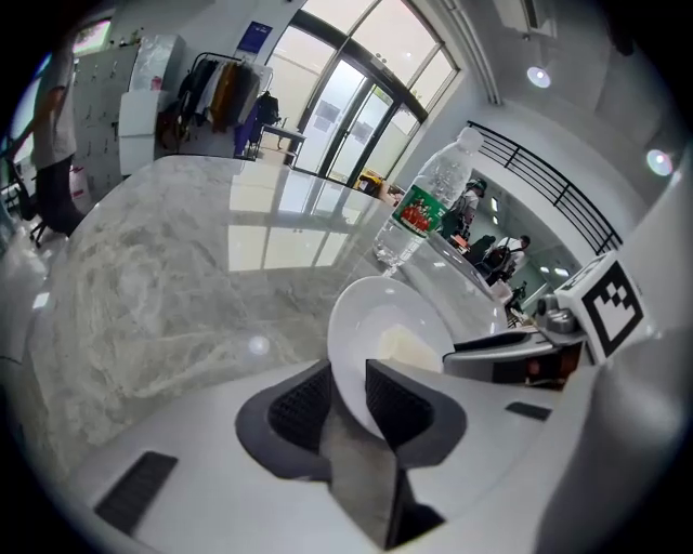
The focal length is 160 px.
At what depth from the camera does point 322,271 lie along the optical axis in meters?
0.175

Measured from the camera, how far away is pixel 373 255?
0.840ft

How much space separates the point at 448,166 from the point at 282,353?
0.863 feet

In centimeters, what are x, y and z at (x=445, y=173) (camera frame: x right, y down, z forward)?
(12.1, -13.0, 16.7)

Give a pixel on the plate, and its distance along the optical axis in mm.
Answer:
(378,324), 136 mm

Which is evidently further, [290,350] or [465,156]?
[465,156]

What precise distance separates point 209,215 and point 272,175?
229 millimetres

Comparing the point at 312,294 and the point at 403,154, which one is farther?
the point at 403,154

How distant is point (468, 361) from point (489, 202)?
21.113ft

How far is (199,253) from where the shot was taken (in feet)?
0.371

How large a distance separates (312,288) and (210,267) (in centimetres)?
9.1

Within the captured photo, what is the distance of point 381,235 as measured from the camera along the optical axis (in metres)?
0.248

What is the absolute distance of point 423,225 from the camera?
20.6 cm

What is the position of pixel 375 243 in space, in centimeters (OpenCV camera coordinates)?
(4.2, -5.4, 26.0)

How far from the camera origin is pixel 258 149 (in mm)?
1943

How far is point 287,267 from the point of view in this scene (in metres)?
0.154

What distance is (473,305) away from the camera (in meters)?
0.345

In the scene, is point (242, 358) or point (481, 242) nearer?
point (242, 358)
